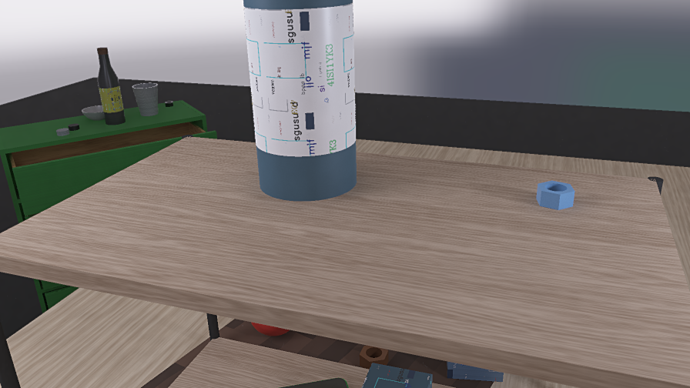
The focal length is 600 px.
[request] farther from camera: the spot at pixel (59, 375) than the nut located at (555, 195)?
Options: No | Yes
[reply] Yes
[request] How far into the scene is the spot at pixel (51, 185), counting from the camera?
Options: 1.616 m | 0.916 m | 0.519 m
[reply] 1.616 m
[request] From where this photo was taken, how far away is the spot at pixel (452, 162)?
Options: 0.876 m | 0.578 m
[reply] 0.578 m
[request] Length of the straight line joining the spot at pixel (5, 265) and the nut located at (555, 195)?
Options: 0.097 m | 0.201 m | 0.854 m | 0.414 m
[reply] 0.414 m
